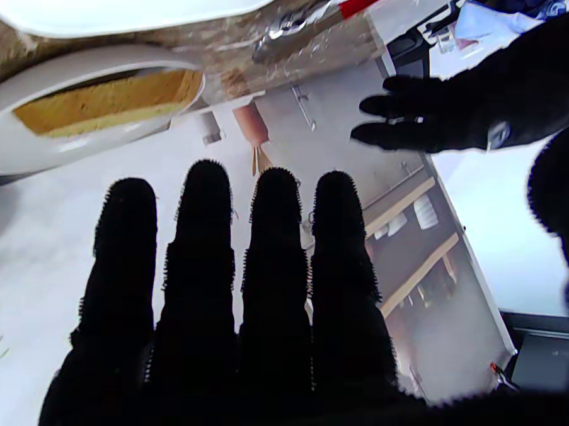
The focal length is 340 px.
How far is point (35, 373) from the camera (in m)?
0.54
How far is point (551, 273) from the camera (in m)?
1.92
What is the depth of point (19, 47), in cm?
24.5
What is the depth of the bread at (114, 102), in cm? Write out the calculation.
Real size: about 16.6 cm
Edges: (23, 123), (200, 84)
Size in the image = sqrt((200 - 23)^2 + (123 - 84)^2) = 181 px
Depth = focal length * real size / size in the image = 340 * 16.6 / 181 = 31.2 cm
